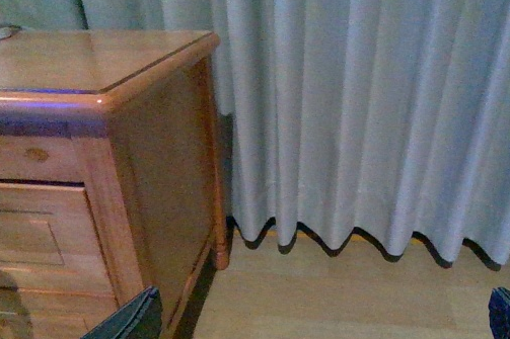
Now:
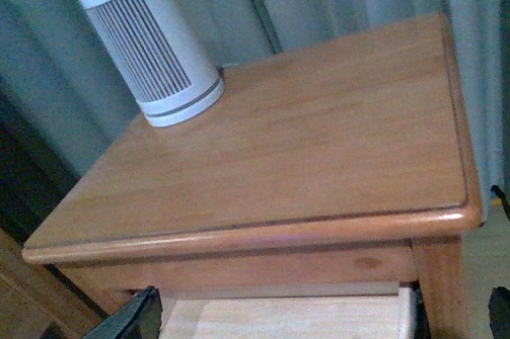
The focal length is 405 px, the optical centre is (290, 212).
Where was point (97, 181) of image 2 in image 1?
out of view
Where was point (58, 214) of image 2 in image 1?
out of view
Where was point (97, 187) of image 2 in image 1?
out of view
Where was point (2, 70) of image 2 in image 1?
out of view
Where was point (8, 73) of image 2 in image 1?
out of view
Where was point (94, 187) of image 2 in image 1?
out of view
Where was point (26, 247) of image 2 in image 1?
out of view
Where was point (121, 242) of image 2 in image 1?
out of view
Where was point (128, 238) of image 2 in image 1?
out of view
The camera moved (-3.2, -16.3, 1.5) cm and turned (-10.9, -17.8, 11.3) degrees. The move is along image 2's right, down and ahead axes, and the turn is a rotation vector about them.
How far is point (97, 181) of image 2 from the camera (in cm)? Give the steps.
Same point in image 1: out of view, so can't triangulate
Depth by eye ≈ 52.5 cm
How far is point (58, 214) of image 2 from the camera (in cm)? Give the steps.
Same point in image 1: out of view, so can't triangulate
Depth by eye ≈ 49.3 cm
